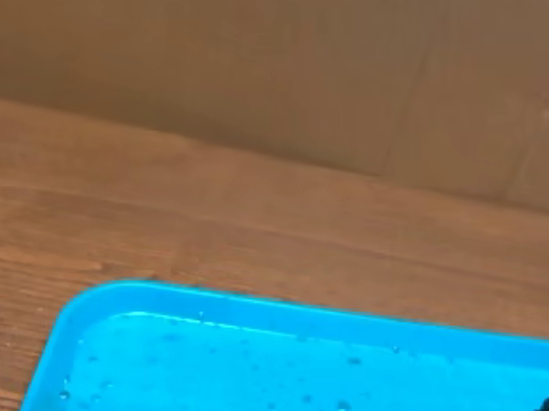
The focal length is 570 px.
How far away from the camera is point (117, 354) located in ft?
1.034

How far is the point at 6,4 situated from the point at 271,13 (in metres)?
0.266

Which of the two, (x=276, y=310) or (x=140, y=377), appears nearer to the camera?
(x=140, y=377)

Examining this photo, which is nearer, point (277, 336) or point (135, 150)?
point (277, 336)

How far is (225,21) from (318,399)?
15.19 inches

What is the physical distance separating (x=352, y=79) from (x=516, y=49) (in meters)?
0.162

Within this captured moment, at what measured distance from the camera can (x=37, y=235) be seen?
0.400m

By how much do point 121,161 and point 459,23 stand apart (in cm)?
35.1

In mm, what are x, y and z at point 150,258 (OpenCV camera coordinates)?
(-91, 39, 410)

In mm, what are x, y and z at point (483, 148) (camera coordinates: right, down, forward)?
(228, -62, 628)

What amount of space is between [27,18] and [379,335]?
18.31 inches

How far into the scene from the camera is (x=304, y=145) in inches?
24.74

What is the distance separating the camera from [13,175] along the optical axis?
0.464 m

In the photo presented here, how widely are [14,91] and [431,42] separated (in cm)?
44.1

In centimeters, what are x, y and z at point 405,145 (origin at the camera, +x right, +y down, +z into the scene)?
(14.2, -6.5, 62.6)

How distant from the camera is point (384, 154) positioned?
63.2 centimetres

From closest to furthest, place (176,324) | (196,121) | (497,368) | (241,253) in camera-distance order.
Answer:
(176,324) → (497,368) → (241,253) → (196,121)

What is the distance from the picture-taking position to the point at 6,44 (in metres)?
0.585

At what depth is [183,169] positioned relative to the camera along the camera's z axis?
54.7 cm

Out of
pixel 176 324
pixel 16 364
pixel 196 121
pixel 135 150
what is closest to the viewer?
pixel 16 364

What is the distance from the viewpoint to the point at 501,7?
54.8cm

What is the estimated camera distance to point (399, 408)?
13.05 inches
